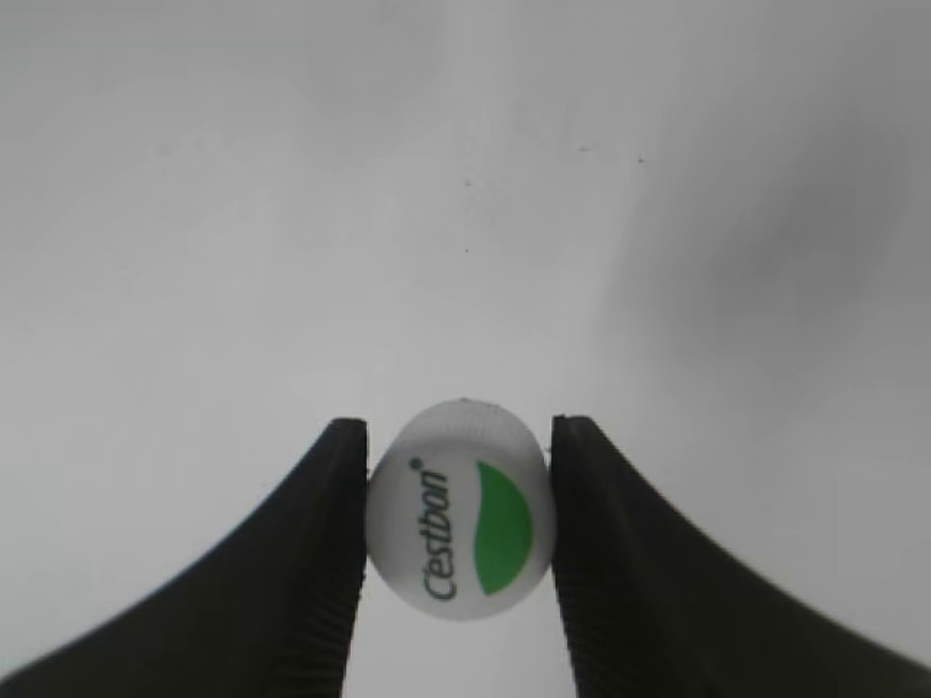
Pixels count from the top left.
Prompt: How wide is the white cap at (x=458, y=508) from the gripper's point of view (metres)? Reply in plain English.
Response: The width across the white cap at (x=458, y=508) works out to 0.028 m.

